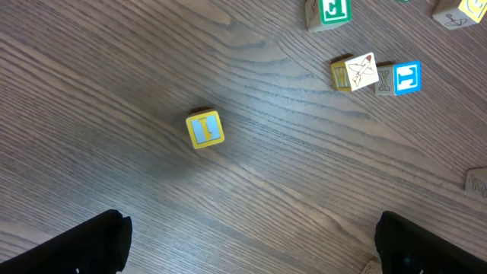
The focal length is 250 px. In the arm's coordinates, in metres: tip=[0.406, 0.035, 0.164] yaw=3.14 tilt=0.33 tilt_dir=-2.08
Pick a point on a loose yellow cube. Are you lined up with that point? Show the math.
Loose yellow cube: pixel (205, 129)
Where the gripper would land: (217, 143)
Gap right in the picture: about -0.013 m
Gap up in the picture: about 0.020 m
Picture right, in the arm's axes = (cos(yaw), sin(yaw)) = (cos(3.14), sin(3.14)) = (-1.000, 0.002)
Picture up, in the arm's axes = (-sin(yaw), cos(yaw)) = (-0.002, -1.000)
Move = gap right * picture right + gap up * picture up = -0.013 * (-1.000, 0.002) + 0.020 * (-0.002, -1.000) = (0.013, -0.020) m
Target = tip + move = (0.406, 0.035) + (0.013, -0.020) = (0.419, 0.015) m
Distance to move = sqrt(0.013^2 + (-0.020)^2) = 0.024 m
Lined up (within 0.02 m)? 0.024 >= 0.02, so no
